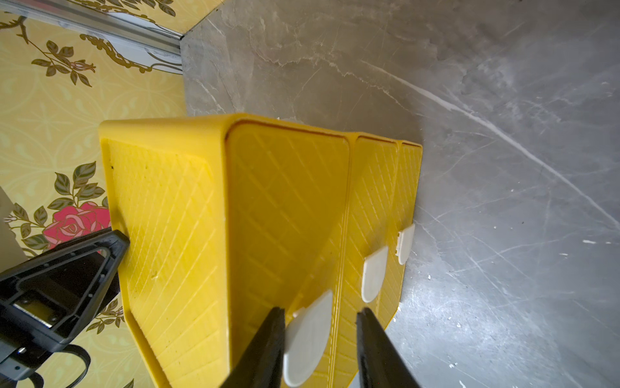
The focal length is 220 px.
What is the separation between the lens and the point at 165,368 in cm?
15.9

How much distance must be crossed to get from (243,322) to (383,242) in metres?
0.129

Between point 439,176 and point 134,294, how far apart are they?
314 millimetres

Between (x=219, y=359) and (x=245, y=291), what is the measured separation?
0.122 ft

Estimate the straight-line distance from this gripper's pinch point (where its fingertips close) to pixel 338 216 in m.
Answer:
0.048

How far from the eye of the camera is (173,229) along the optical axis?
111 millimetres

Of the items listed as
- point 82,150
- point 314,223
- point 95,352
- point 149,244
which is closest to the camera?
point 314,223

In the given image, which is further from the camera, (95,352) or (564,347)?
(95,352)

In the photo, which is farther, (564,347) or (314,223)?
(564,347)

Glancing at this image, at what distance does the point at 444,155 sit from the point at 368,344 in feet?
0.690

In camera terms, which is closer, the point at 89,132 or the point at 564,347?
the point at 564,347

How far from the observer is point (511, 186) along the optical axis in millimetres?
195

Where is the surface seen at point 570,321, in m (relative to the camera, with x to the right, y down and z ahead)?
(0.215, 0.099, 0.181)

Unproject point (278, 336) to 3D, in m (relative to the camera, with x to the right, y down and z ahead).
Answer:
(-0.014, 0.052, 0.085)

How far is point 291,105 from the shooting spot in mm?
349

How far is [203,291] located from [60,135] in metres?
0.636

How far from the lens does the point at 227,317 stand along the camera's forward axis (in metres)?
0.079

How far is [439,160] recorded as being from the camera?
8.97 inches

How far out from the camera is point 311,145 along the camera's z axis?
0.307 feet

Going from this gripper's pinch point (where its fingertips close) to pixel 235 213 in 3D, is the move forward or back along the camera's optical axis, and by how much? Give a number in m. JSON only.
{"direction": "back", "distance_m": 0.023}

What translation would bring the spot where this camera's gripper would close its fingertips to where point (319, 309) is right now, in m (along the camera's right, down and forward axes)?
(0.002, 0.003, 0.014)

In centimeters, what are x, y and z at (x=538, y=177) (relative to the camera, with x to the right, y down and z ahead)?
(19.0, -1.3, 18.4)

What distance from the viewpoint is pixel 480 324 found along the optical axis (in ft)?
0.729

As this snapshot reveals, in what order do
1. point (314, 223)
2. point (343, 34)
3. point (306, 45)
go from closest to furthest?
point (314, 223) < point (343, 34) < point (306, 45)

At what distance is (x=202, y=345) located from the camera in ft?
0.349

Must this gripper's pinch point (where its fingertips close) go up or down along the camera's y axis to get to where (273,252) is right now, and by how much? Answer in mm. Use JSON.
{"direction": "up", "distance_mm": 29}

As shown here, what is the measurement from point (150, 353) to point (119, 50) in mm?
655
